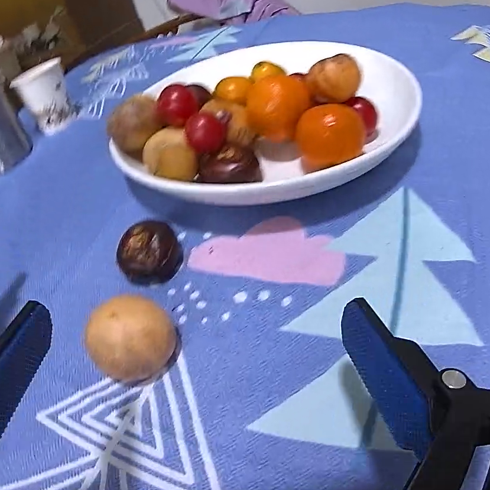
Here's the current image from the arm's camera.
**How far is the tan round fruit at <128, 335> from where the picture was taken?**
Approx. 6.1 in

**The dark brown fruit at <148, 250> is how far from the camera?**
Approx. 8.1 in

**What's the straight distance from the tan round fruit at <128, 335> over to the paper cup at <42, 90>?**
Approx. 14.2 in

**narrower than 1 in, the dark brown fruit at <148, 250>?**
Nope

